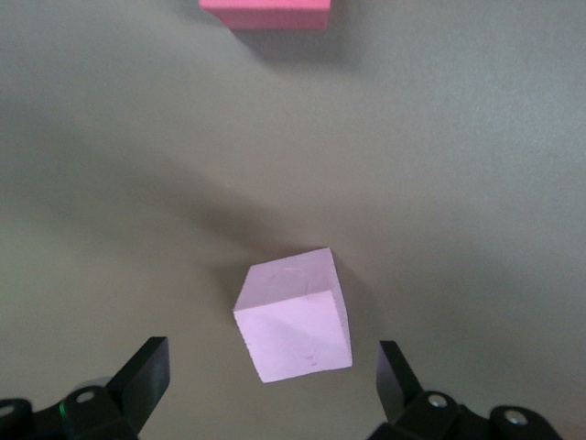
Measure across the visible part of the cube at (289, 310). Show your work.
Actual size ≈ 8.0 cm
Edge pixels: (277, 260), (305, 374)
Size in pixels = √((305 - 277)² + (374 - 260)²) = 117 px
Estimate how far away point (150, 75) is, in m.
0.227
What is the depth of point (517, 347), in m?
0.287
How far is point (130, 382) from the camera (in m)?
0.116
